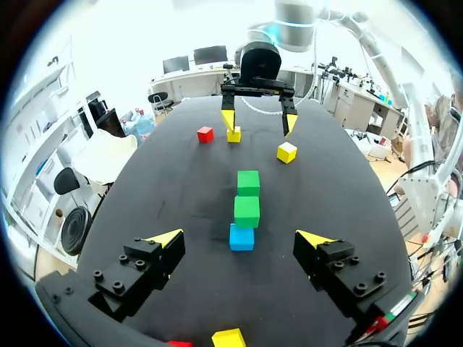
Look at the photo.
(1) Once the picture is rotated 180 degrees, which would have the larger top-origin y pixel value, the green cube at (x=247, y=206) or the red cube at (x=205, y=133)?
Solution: The red cube
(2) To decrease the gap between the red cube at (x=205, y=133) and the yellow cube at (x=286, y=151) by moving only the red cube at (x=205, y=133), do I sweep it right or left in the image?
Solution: Right
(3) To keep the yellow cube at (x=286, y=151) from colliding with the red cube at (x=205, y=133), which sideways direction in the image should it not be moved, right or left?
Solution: Left
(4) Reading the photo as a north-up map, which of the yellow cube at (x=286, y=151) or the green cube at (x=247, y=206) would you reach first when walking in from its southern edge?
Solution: The green cube
